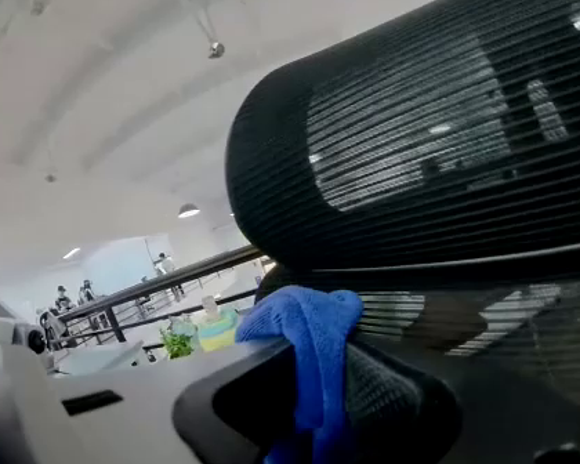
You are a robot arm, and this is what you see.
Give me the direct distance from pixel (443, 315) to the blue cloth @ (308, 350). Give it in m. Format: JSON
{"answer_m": 0.064}
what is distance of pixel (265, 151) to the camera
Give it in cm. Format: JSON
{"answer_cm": 10.6}
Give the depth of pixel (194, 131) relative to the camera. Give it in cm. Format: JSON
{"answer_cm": 398.2}
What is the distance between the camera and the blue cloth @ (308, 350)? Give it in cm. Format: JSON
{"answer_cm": 8.6}
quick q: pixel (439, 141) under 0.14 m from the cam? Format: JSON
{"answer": true}
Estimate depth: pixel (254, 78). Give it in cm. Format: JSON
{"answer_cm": 312.4}
